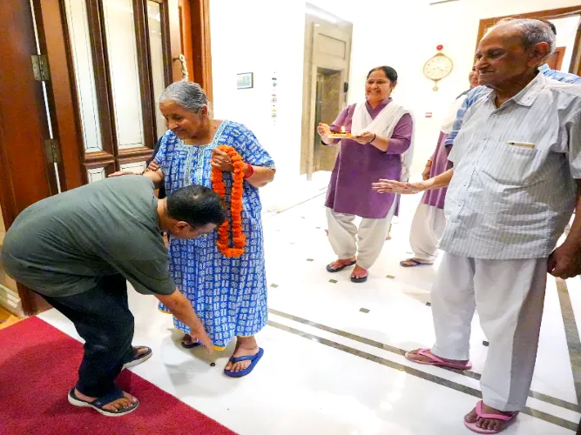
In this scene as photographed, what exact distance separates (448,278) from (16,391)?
1.79 meters

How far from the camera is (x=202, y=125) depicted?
4.62 ft

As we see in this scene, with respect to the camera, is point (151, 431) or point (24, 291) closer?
point (151, 431)

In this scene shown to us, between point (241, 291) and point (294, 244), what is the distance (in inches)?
65.6

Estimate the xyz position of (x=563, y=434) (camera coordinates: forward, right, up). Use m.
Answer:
(1.32, 1.01, -0.80)

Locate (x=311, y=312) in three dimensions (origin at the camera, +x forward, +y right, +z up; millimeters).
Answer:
(2130, 123, -554)

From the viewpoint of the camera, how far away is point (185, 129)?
136cm

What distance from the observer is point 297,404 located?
146 centimetres

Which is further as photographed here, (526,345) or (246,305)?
(246,305)

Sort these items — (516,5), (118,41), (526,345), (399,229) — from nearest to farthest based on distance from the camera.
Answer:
(526,345), (118,41), (399,229), (516,5)

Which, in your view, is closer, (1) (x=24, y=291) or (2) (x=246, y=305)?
(2) (x=246, y=305)

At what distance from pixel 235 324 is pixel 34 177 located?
4.20ft

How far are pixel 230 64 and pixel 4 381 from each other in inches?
102

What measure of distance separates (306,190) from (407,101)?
2.49 m

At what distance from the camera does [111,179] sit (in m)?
1.29

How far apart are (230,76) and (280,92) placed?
0.77 m

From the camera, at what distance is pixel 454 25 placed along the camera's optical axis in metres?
5.33

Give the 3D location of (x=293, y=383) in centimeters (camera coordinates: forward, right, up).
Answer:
(157, 1, -71)

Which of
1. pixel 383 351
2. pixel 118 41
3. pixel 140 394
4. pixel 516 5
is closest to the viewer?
pixel 140 394

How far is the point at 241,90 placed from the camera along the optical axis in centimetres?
340

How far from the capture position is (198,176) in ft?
4.66

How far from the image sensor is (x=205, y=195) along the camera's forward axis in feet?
3.85

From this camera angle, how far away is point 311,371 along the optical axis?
165cm
